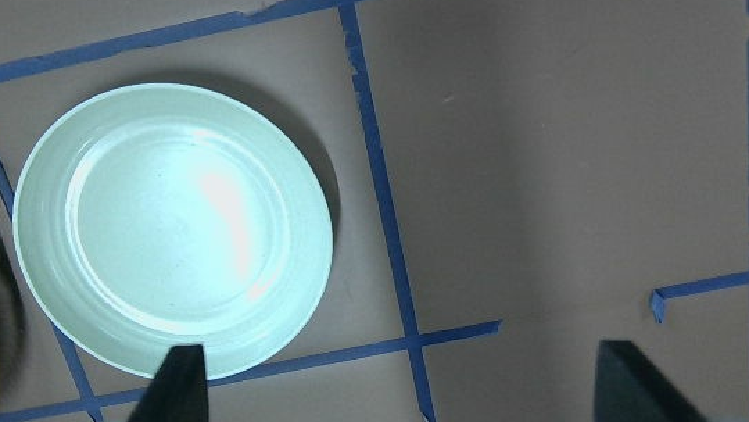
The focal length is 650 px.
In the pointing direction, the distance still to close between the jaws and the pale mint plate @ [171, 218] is 10.0 inches.
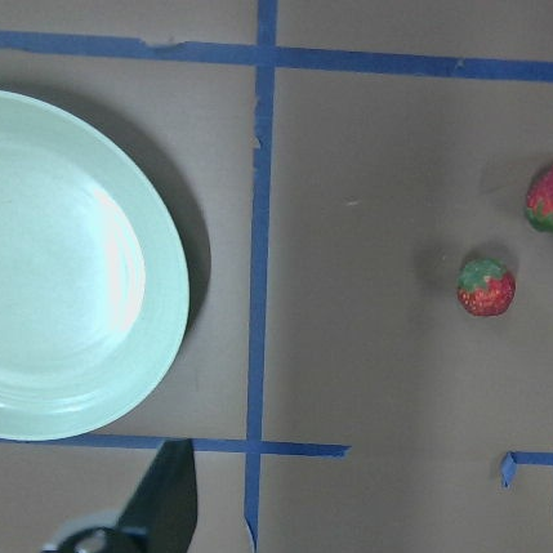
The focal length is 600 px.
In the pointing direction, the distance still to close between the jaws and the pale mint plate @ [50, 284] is 7.3 inches.
